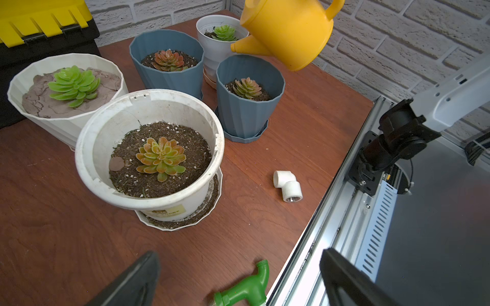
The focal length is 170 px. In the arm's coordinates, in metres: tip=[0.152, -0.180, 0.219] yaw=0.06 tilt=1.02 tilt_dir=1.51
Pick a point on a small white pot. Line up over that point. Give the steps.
Small white pot: at (220, 45)
Spot straight below the gripper: (215, 264)
Gap right in the picture ≈ -0.025 m (measured parallel to the ground, though from here the point appears right of the landing spot)
Gap up in the picture ≈ 0.411 m
Picture right, in the arm's axes = (cos(yaw), sin(yaw)) = (cos(0.06), sin(0.06)) = (0.998, 0.060)
Picture up, in the arm's axes = (-sin(yaw), cos(yaw)) = (-0.060, 0.998)
Move = gap right × picture right + gap up × picture up = -0.025 × (0.998, 0.060) + 0.411 × (-0.060, 0.998) = (-0.050, 0.409) m
Goal = tip + move = (0.152, -0.180) + (-0.050, 0.409) = (0.102, 0.229) m
Distance to move = √((-0.050)² + 0.409²) = 0.412 m
Lined up before moving (within 0.02 m)? 0.412 ≥ 0.02, so no
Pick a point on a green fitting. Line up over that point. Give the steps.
Green fitting: at (246, 289)
Spot straight below the gripper: (215, 264)
Gap right in the picture ≈ 0.046 m
Gap up in the picture ≈ -0.030 m
Picture right, in the arm's axes = (cos(yaw), sin(yaw)) = (cos(0.06), sin(0.06)) = (0.998, 0.060)
Picture up, in the arm's axes = (-sin(yaw), cos(yaw)) = (-0.060, 0.998)
Move = gap right × picture right + gap up × picture up = 0.046 × (0.998, 0.060) + (-0.030) × (-0.060, 0.998) = (0.048, -0.027) m
Goal = tip + move = (0.152, -0.180) + (0.048, -0.027) = (0.200, -0.207) m
Distance to move = √(0.048² + (-0.027)²) = 0.055 m
Lined up before moving (within 0.02 m)? 0.055 ≥ 0.02, so no
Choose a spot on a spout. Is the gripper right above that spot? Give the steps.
Spout: at (246, 46)
Spot straight below the gripper: (215, 264)
Gap right in the picture ≈ 0.022 m
Gap up in the picture ≈ 0.313 m
Picture right, in the arm's axes = (cos(yaw), sin(yaw)) = (cos(0.06), sin(0.06)) = (0.998, 0.060)
Picture up, in the arm's axes = (-sin(yaw), cos(yaw)) = (-0.060, 0.998)
Move = gap right × picture right + gap up × picture up = 0.022 × (0.998, 0.060) + 0.313 × (-0.060, 0.998) = (0.003, 0.314) m
Goal = tip + move = (0.152, -0.180) + (0.003, 0.314) = (0.155, 0.134) m
Distance to move = √(0.003² + 0.314²) = 0.314 m
Lined up (within 0.02 m)? 0.314 ≥ 0.02, so no
